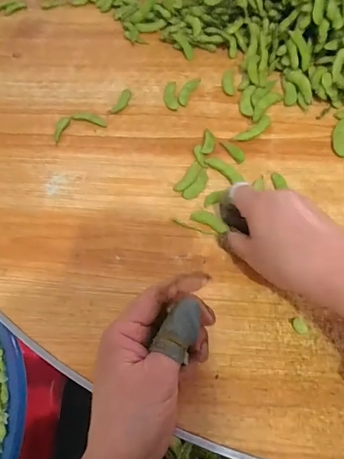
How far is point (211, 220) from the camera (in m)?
0.36
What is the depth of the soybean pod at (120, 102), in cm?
45.9
